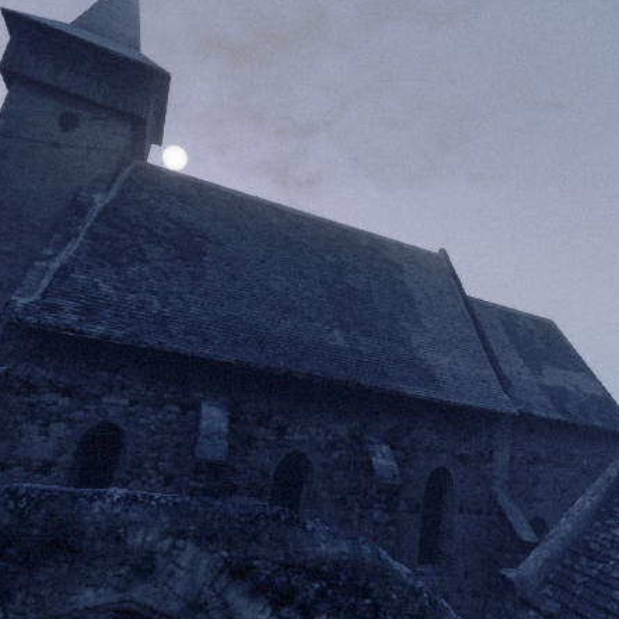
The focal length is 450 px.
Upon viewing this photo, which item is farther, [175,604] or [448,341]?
[448,341]

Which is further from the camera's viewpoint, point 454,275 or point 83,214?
point 454,275

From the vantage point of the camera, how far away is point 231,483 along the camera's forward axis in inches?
420

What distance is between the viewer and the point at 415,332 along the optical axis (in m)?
14.3

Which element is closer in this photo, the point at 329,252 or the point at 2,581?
the point at 2,581

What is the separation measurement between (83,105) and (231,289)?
6976 mm

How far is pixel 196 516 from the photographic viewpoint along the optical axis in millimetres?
6318

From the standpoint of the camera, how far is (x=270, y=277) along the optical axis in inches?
530

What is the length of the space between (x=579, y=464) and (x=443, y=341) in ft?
20.4

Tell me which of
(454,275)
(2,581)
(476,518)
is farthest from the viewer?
(454,275)

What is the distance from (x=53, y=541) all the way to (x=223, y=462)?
3.93 m

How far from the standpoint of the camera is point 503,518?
40.3ft

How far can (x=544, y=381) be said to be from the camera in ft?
51.7

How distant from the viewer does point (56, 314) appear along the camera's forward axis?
9.63 meters

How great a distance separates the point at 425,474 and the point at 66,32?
15.9 meters

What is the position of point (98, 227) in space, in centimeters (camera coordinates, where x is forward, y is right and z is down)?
(1218, -557, -221)

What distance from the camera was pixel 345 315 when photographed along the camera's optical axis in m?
13.6

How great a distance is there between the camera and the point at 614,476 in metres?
12.2

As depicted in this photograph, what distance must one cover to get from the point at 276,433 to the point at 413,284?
26.1ft

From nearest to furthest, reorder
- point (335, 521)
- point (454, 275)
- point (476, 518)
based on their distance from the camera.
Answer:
point (335, 521) < point (476, 518) < point (454, 275)

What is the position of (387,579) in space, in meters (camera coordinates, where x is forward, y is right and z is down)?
(6.80, 1.17, 3.98)

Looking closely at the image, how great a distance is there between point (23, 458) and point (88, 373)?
76.5 inches

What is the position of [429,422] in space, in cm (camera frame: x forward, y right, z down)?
(1266, 342, 316)
